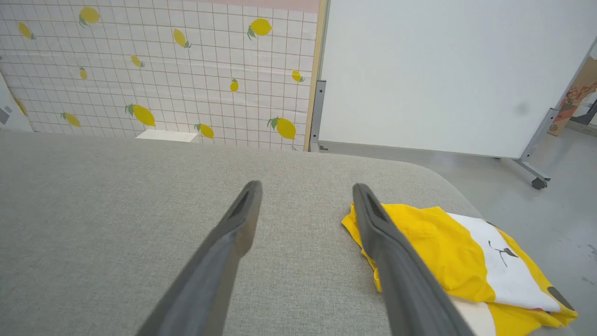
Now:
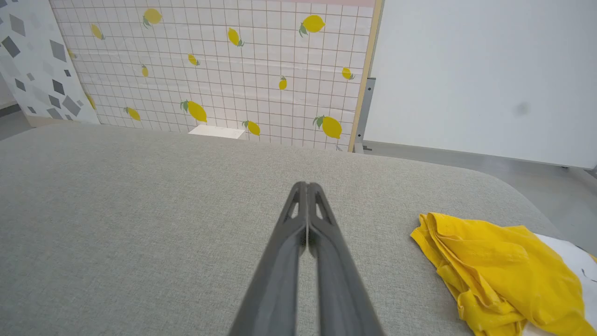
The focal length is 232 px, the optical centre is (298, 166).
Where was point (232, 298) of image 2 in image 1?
[163, 295]
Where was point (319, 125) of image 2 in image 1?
[273, 126]
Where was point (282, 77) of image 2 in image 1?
[233, 79]
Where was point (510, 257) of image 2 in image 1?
[420, 233]
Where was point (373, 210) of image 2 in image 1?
[310, 202]
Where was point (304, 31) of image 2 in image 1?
[252, 34]
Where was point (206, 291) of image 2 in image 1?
[136, 292]
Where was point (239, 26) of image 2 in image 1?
[184, 27]
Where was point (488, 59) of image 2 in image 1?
[423, 63]
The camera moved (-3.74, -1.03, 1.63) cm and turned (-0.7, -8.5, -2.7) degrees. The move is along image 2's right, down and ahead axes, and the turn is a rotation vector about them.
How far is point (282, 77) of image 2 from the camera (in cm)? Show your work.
Same point in image 1: (233, 79)
Lens distortion: small
Without the rotation = (233, 79) rotated by (0.7, 8.5, 2.7) degrees = (273, 76)
Parallax in x = 273 - 282 = -9 px, too small to triangulate
Depth ~ 86.7 cm
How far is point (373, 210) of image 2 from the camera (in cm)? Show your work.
Same point in image 1: (310, 202)
Lens distortion: small
Without the rotation = (310, 202) rotated by (0.7, 8.5, 2.7) degrees = (343, 201)
Parallax in x = 343 - 373 = -30 px
Pixels from centre = 343 - 298 = 45 px
Depth = (focal length * move right - pixels from centre * move ahead) / parallax = (232 * (-3.74) - 45 * 1.63) / (-30) = (-867.68 - 73.35) / (-30) = -941.03 / (-30) = 31.4 cm
